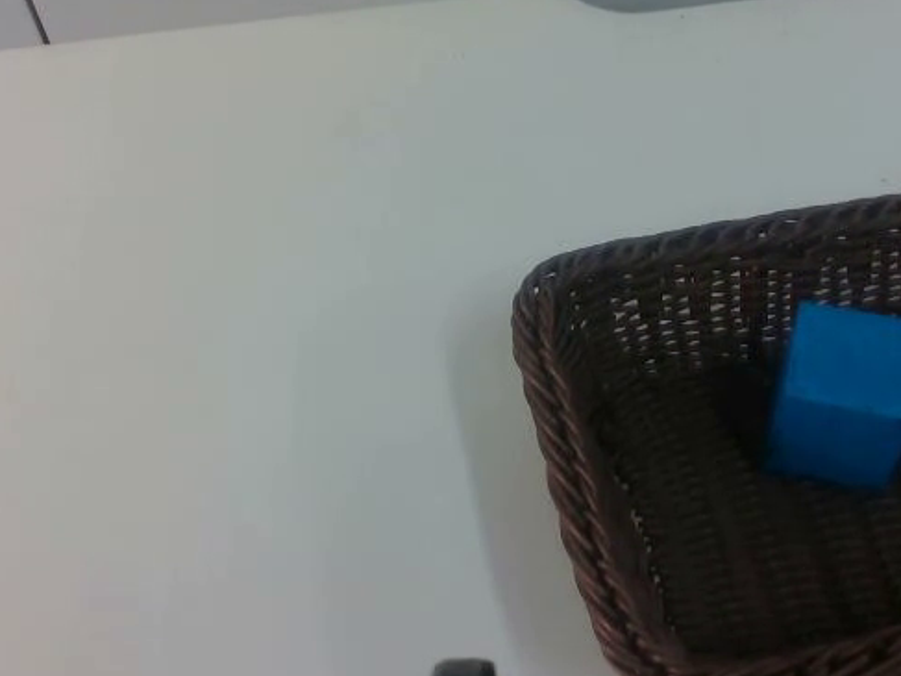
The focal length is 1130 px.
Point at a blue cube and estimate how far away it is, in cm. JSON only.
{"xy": [850, 384], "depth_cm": 42.6}
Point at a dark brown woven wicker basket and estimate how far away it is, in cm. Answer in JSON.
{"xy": [742, 588], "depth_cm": 44.0}
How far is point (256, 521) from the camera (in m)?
0.466
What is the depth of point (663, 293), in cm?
46.8
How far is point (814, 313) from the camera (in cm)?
44.4
